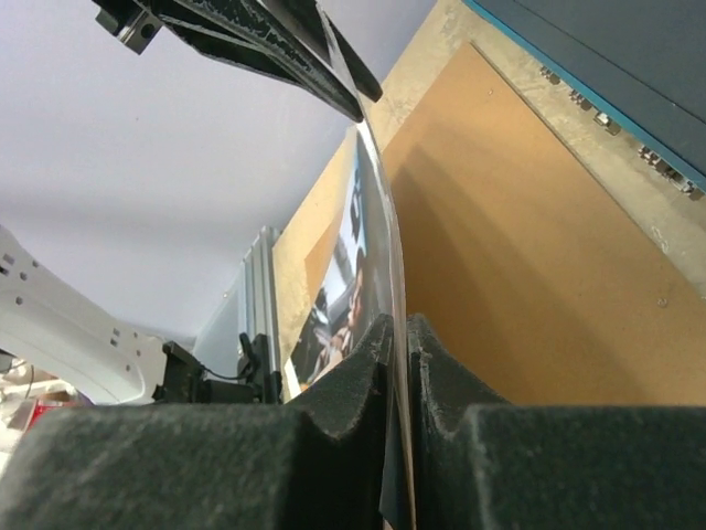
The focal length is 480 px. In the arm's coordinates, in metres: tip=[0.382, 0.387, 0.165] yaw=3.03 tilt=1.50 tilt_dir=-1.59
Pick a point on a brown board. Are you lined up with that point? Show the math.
Brown board: pixel (553, 297)
Where the gripper would land, going straight down: (635, 404)
Gap right in the image ≈ -0.030 m
Gap up in the image ≈ 0.069 m
Image right, in the arm's axes = (cos(yaw), sin(yaw)) = (cos(3.03), sin(3.03)) = (-0.994, 0.111)
Image up, in the arm's axes = (-sin(yaw), cos(yaw)) = (-0.111, -0.994)
Move = gap right × image right + gap up × image up = -0.030 × (-0.994, 0.111) + 0.069 × (-0.111, -0.994) = (0.022, -0.072) m
New position = tip + move = (0.382, 0.387) + (0.022, -0.072) = (0.404, 0.315) m
Length of the move = √(0.022² + (-0.072)²) = 0.075 m
Lined up (within 0.02 m)? 0.075 ≥ 0.02, so no
